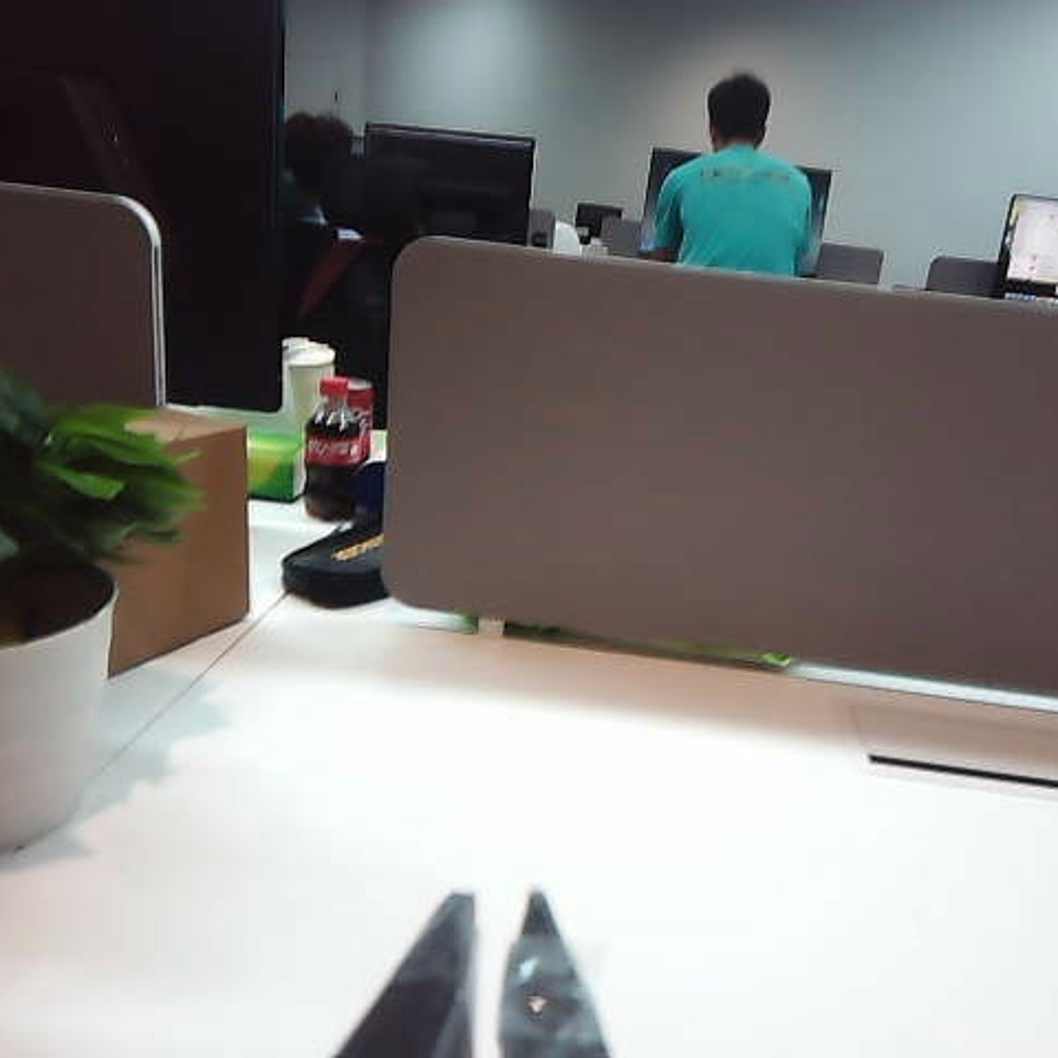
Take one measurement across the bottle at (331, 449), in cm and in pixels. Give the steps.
Actual size ≈ 6.5 cm
Opposite edges: (305, 449), (362, 449)
Size in the image = 362 - 305 = 57 px
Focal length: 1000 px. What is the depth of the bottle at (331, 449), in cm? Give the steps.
Distance = focal length × actual size / size in the image = 1000 × 6.5 / 57 = 114.0 cm
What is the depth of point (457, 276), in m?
0.811
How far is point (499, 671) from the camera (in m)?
0.849
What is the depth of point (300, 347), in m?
1.274
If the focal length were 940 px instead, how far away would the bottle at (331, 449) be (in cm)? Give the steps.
Distance = focal length × actual size / size in the image = 940 × 6.5 / 57 = 107.2 cm
